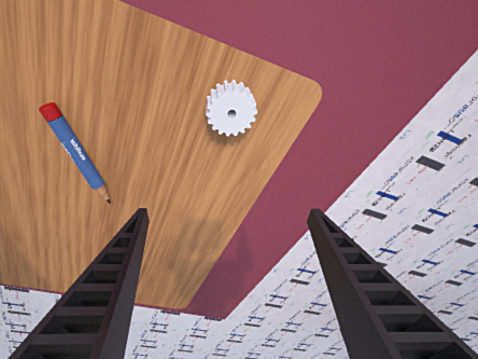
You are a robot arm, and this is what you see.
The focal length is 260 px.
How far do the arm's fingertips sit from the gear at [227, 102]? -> about 14.9 centimetres
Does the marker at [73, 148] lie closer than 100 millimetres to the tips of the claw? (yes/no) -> no
